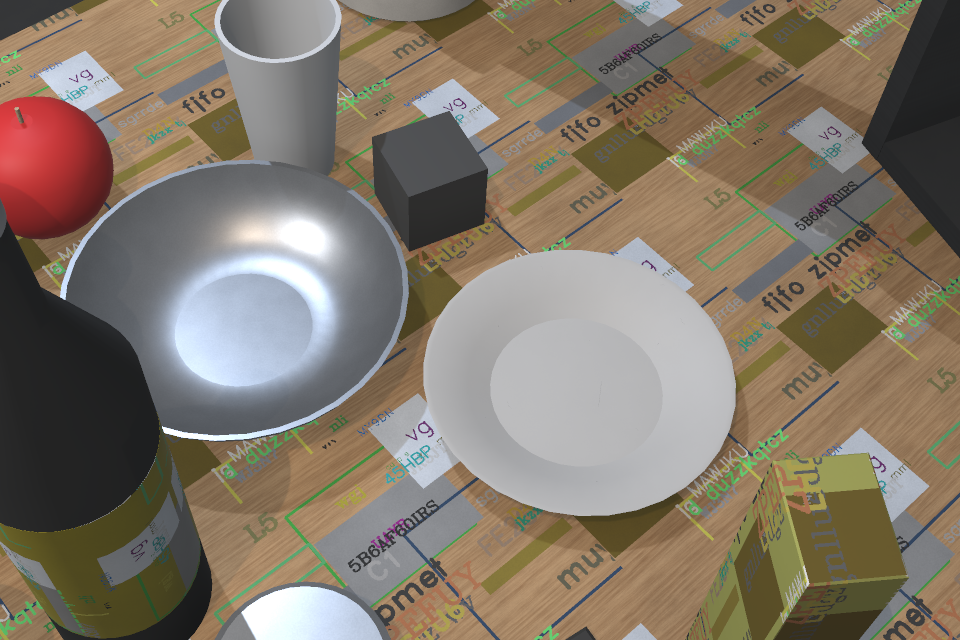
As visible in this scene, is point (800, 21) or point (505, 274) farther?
point (800, 21)

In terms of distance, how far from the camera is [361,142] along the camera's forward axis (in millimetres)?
782

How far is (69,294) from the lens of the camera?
0.661 m

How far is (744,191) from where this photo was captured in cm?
77.2

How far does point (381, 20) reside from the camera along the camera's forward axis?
2.775 feet

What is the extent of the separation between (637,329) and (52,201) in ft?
1.083

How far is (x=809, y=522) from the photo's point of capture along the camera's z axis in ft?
1.412

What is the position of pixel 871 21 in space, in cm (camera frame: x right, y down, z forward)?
(27.1, -20.7, 86.5)

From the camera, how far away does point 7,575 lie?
0.611 metres

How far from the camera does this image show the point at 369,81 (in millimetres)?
813

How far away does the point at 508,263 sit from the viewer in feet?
2.319

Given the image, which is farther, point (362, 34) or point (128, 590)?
point (362, 34)

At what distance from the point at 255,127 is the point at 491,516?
0.855ft

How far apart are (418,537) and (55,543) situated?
8.14 inches

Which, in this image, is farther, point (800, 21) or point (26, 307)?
point (800, 21)

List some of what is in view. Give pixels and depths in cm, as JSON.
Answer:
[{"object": "cup", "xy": [285, 87], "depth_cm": 67.6}, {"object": "plate", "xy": [579, 382], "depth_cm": 68.3}]

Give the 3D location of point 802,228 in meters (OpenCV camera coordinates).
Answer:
(0.195, -0.055, 0.757)

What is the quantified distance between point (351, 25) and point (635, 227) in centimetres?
24.7
